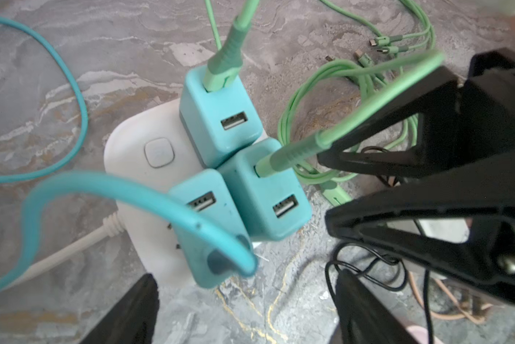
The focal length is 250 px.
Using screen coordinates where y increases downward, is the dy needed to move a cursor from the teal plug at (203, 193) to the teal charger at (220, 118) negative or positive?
negative
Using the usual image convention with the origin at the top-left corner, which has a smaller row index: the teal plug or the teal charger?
the teal charger
